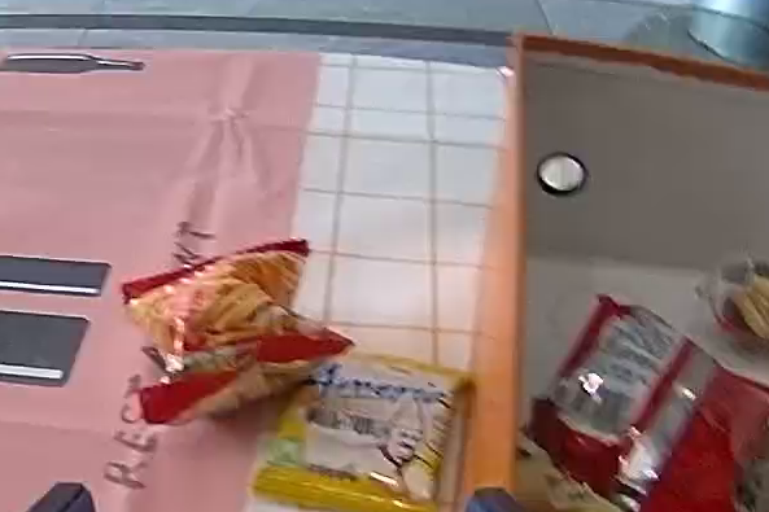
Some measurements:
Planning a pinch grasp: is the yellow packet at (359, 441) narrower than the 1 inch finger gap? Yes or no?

no

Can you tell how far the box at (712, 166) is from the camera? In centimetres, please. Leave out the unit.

42.3

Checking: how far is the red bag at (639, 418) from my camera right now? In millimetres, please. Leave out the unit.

304

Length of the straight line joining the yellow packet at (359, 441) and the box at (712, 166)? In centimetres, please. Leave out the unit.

21.5

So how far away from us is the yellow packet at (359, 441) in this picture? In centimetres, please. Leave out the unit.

36.1

